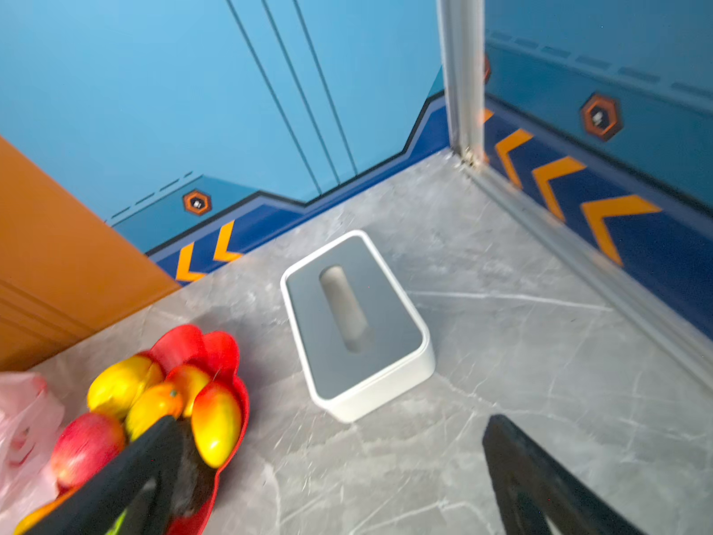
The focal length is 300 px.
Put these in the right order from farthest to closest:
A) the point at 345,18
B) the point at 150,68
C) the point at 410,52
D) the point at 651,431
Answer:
the point at 410,52 → the point at 345,18 → the point at 150,68 → the point at 651,431

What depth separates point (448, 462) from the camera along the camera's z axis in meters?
0.276

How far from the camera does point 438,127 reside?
53.1 cm

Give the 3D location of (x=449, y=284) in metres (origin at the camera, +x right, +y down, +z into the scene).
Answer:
(0.111, 0.018, 0.374)

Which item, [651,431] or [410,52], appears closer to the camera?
[651,431]

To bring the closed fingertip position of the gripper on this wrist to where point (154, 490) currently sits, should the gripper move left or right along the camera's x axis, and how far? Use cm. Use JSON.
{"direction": "left", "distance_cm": 4.6}

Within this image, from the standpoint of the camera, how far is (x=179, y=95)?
37.6 cm

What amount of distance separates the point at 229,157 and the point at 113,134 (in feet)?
0.488

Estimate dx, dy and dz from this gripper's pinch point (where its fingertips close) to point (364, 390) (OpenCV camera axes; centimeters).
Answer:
(1.4, 5.7, 18.3)

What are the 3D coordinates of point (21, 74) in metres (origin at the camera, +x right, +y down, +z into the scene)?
(-0.385, -0.207, 0.312)

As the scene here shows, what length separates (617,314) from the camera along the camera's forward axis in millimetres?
304

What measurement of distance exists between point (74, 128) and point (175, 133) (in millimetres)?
117

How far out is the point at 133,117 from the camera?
0.374 meters

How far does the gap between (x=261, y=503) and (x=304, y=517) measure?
0.158 feet

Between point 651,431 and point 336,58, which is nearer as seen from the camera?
point 651,431

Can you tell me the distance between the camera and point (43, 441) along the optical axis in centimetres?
37.8

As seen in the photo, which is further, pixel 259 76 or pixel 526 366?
pixel 259 76

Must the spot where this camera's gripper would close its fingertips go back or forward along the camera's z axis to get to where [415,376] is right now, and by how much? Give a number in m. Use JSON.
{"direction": "forward", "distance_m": 0.207}

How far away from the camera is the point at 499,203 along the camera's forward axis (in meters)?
0.431

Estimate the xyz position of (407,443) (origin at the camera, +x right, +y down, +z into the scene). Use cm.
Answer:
(4.8, 15.6, 29.3)

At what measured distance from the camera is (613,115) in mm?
300

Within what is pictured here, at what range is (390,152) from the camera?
0.532 metres

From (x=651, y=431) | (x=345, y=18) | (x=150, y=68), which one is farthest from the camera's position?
(x=345, y=18)

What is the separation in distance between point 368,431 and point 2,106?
546mm

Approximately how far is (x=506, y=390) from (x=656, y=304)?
7.07 inches

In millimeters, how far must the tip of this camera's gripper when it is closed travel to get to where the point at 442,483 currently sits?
230

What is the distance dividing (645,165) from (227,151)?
1.617ft
